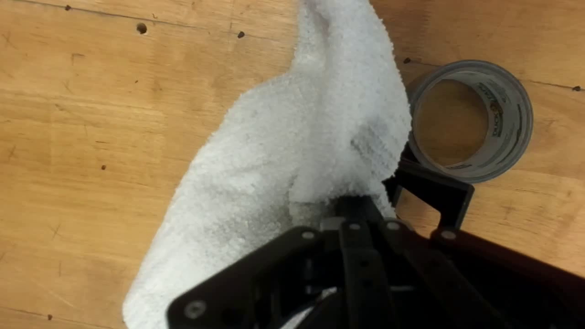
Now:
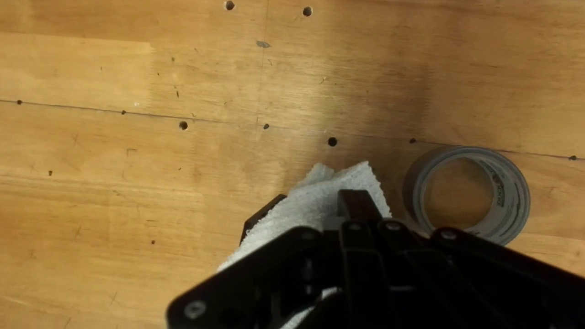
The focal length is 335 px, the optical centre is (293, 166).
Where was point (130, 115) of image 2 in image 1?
[77, 12]
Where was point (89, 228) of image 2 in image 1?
[25, 149]
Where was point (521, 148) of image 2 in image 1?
[523, 75]
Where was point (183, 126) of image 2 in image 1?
[142, 29]
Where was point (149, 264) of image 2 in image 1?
[98, 193]
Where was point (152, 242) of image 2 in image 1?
[103, 167]
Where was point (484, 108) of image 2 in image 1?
[489, 26]
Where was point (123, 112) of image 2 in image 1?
[67, 8]
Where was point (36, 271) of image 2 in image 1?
out of view
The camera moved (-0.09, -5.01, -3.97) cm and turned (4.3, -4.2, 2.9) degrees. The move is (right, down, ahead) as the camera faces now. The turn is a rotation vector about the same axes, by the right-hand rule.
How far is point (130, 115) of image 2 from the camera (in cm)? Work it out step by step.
Same point in image 1: (77, 12)
Lens distortion: small
Without the rotation = (77, 12) rotated by (-4.3, 4.2, -2.9) degrees = (110, 57)
Disparity in y = 57 − 115 = -58 px
Pixels from centre = 57 − 166 = -109 px
Depth = (focal length × move down − pixels from centre × move ahead) / disparity = (335 × (-5.01) − (-109) × (-3.97)) / (-58) = (-1678.35 − 432.73) / (-58) = -2111.08 / (-58) = 36.4 cm
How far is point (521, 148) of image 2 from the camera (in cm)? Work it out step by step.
Same point in image 1: (523, 75)
Lens distortion: small
Without the rotation = (523, 75) rotated by (-4.3, 4.2, -2.9) degrees = (552, 85)
Disparity in y = 85 − 148 = -63 px
Pixels from centre = 85 − 166 = -81 px
Depth = (focal length × move down − pixels from centre × move ahead) / disparity = (335 × (-5.01) − (-81) × (-3.97)) / (-63) = (-1678.35 − 321.57) / (-63) = -1999.92 / (-63) = 31.7 cm
